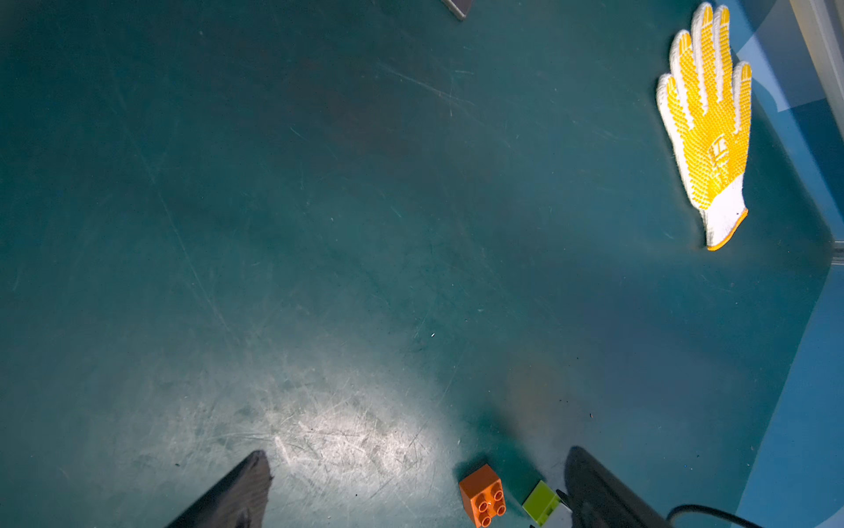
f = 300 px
Prompt: Is the orange brick within a radius of 400 mm around the gripper fingertips?
Response: Yes

Prompt: Check whether the yellow glove sits less than 300 mm away from the jaw tips.
Response: No

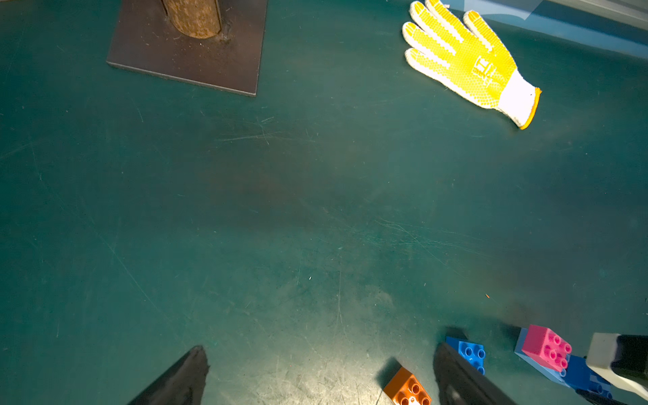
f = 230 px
Prompt: Is the metal base plate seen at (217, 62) within a radius of 600 mm around the gripper fingertips?
Response: Yes

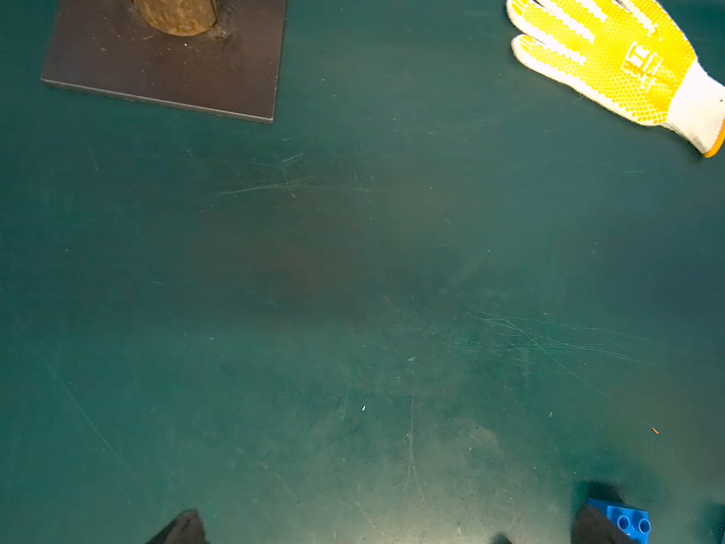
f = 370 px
Prompt: Is the metal base plate seen at (214, 73) within a radius of 120 mm around the gripper fingertips?
Response: No

